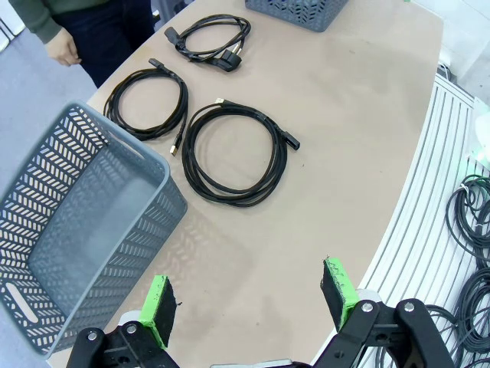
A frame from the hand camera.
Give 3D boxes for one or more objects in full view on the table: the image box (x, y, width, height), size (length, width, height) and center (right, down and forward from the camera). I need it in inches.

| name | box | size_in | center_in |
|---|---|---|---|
| black power cord | [182, 99, 118, 108] | [7.0, 6.6, 0.6] | [-0.7, -1.9, 16.8] |
| black power cord | [165, 14, 86, 58] | [7.0, 6.0, 1.4] | [-2.5, -11.8, 19.9] |

